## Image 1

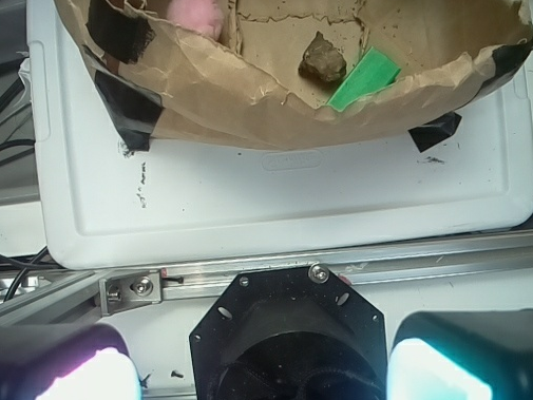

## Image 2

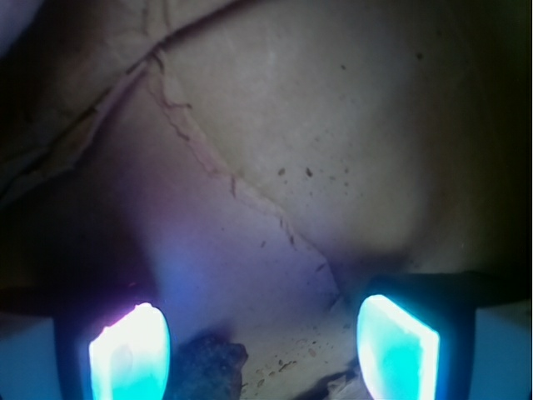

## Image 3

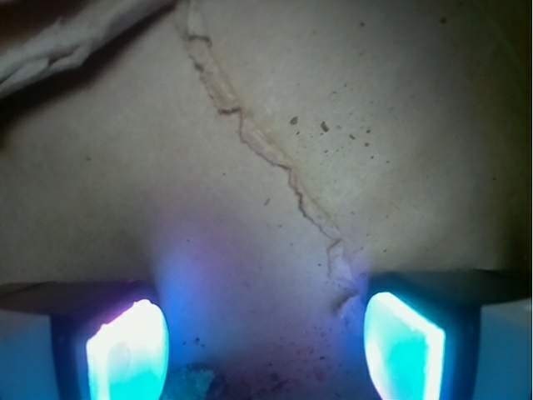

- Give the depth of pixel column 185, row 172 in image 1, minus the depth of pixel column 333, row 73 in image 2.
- 0.220 m
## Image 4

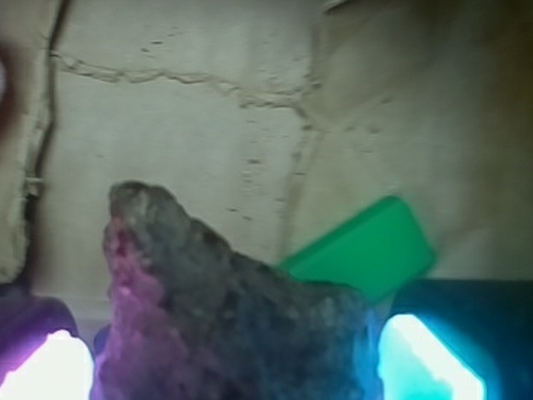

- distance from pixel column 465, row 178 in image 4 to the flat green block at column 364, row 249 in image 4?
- 0.057 m
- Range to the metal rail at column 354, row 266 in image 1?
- 0.283 m
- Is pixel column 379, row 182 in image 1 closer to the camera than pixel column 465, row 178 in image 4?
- no
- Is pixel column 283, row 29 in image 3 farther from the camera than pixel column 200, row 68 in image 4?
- no
